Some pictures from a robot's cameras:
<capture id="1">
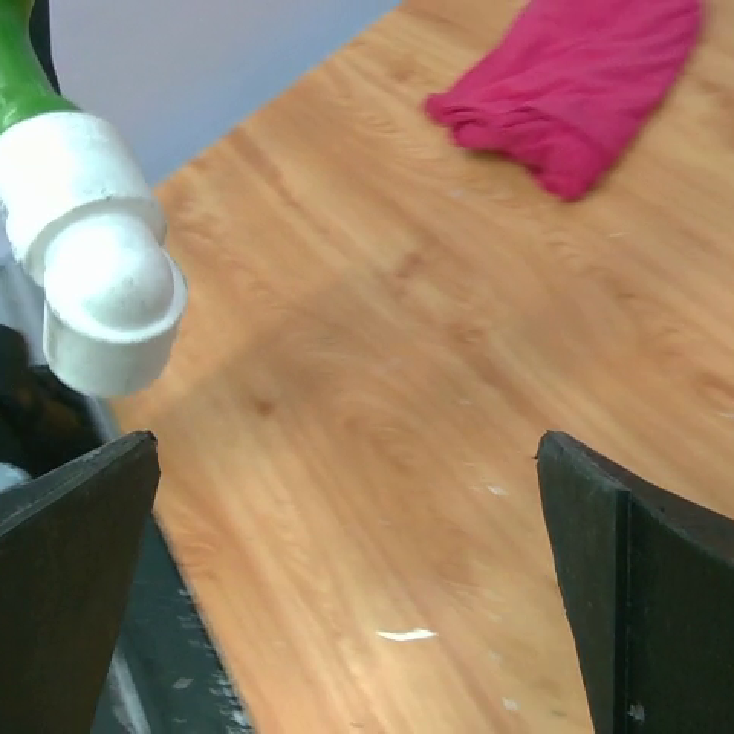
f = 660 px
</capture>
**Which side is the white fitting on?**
left

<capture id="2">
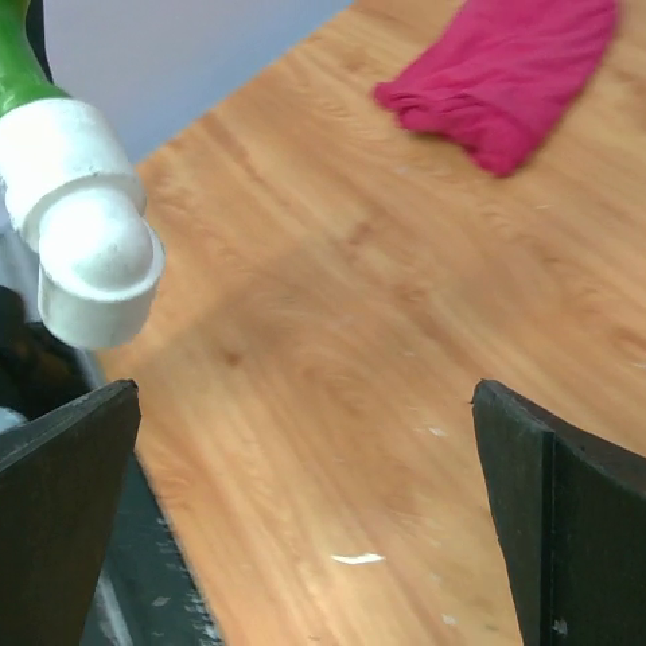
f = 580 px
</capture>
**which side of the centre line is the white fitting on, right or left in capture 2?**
left

